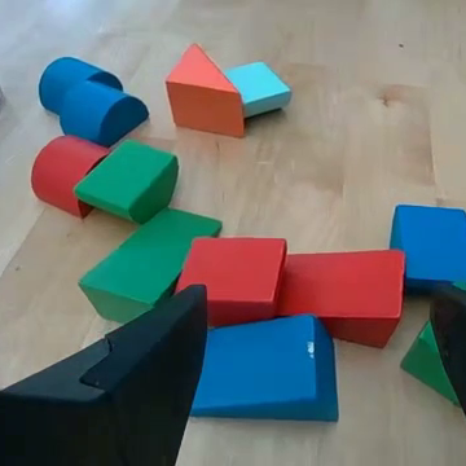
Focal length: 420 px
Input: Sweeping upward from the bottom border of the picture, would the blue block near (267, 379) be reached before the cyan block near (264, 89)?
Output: yes
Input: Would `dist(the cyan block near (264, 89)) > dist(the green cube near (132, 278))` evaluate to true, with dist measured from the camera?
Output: yes
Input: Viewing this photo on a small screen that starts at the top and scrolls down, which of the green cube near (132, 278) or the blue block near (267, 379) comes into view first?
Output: the green cube
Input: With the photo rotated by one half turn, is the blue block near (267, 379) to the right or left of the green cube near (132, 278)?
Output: left
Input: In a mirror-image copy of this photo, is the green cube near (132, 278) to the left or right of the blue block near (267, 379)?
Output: right
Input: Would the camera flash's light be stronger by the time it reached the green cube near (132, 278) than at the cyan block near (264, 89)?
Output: yes
